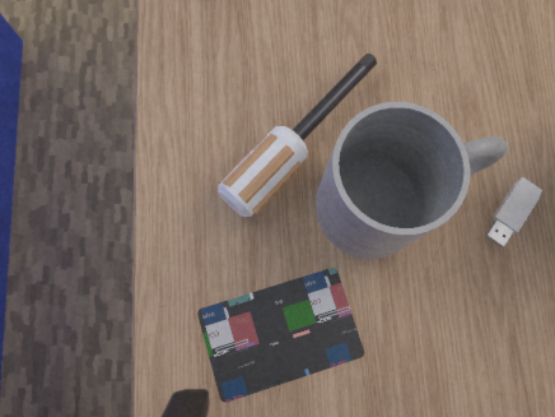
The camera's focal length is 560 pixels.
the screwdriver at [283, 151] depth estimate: 32.2 cm
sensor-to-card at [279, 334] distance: 32.6 cm
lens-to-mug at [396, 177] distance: 34.6 cm
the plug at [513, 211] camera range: 34.0 cm
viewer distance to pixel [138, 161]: 34.7 cm
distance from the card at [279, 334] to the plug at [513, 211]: 16.0 cm
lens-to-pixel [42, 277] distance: 96.2 cm
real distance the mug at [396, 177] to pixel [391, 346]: 10.1 cm
